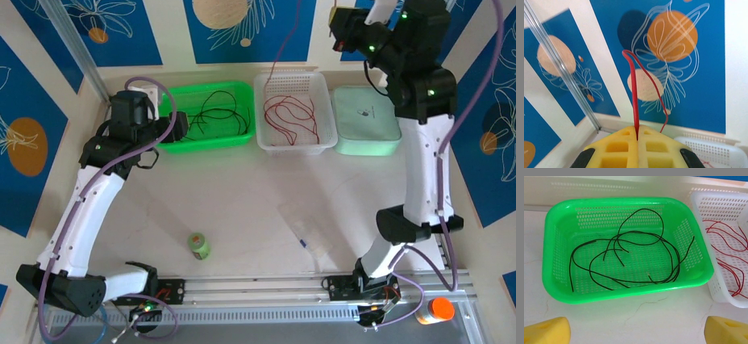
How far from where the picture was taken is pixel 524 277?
41.3cm

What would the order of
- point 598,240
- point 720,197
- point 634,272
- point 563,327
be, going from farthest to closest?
point 720,197 → point 598,240 → point 634,272 → point 563,327

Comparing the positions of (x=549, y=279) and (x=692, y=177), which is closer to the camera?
(x=549, y=279)

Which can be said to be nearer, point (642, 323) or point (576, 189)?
point (642, 323)

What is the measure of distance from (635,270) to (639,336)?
0.538 ft

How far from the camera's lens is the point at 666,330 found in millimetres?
404

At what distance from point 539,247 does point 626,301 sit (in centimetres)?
27.8

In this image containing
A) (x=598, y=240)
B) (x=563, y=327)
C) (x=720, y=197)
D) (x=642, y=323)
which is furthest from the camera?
(x=720, y=197)

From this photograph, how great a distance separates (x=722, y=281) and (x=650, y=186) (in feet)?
1.123

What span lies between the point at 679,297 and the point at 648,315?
3.86 inches

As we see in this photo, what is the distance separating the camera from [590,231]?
0.497m

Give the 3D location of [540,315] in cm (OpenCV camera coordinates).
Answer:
(-21.3, 12.5, 37.7)

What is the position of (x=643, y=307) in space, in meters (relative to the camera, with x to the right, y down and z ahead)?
(0.019, 0.116, 0.423)

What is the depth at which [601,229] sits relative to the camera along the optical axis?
0.501 meters

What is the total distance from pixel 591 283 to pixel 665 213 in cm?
28.9

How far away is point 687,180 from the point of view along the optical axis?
519mm

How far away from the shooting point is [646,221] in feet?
1.698

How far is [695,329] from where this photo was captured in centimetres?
41.7

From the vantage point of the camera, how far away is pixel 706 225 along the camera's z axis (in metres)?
0.584

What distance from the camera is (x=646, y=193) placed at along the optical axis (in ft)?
1.784

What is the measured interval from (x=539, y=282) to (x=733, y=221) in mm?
639

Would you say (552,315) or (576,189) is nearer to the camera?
(552,315)

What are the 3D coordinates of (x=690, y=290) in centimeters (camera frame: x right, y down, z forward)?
(14.6, 8.3, 46.4)
